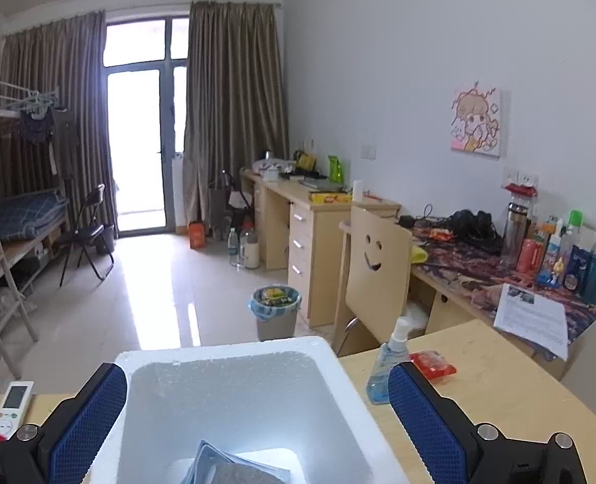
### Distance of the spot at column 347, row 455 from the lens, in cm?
17.3 centimeters, roughly.

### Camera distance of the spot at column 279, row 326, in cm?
159.1 centimeters, roughly.

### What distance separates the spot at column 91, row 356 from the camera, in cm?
It's roughly 137.6 centimeters from the lens.

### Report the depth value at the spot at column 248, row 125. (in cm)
333.4 centimeters from the camera.

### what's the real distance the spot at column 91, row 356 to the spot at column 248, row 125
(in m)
I'd say 2.811 meters.

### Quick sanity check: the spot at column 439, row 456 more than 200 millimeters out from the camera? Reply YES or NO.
NO

